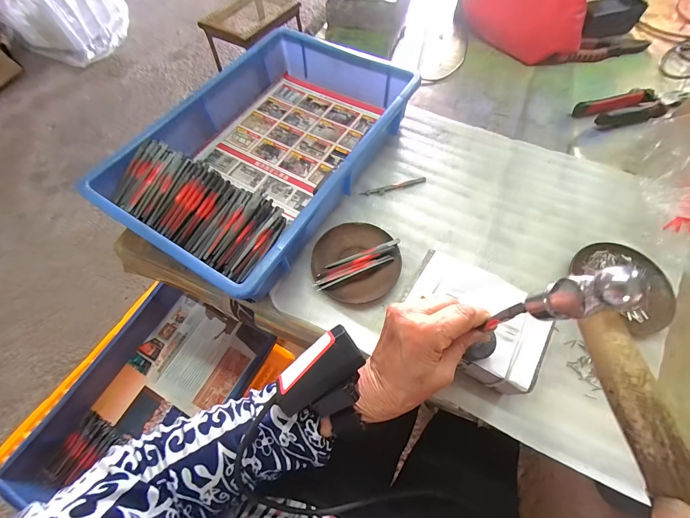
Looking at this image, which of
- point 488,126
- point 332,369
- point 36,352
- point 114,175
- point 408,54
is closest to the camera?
point 332,369

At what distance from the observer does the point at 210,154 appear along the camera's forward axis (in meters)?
0.495

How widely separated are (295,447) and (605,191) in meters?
0.529

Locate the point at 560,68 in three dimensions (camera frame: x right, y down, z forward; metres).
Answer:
(0.421, -0.371, 0.583)

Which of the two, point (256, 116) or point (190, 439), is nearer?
point (190, 439)

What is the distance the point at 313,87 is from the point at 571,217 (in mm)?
488

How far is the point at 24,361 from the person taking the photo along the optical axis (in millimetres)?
884

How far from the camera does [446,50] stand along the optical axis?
620 millimetres

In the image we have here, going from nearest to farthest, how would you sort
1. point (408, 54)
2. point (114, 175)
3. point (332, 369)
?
point (332, 369) → point (114, 175) → point (408, 54)

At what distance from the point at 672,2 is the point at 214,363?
1290 mm

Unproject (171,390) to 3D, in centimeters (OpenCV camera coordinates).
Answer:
(-35.2, 26.7, 60.6)

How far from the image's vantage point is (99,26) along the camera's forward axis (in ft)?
4.969

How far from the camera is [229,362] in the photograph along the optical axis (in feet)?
2.047

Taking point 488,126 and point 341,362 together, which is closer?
point 341,362

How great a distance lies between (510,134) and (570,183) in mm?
128

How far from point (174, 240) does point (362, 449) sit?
14.43 inches

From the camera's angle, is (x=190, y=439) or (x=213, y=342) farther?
(x=213, y=342)

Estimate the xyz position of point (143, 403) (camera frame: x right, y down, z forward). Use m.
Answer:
(-0.407, 0.291, 0.603)

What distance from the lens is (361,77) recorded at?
509mm

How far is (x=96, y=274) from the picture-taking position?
1017 mm

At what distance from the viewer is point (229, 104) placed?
0.501 m

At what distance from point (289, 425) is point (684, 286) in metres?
0.503

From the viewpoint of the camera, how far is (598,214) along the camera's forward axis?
16.41 inches
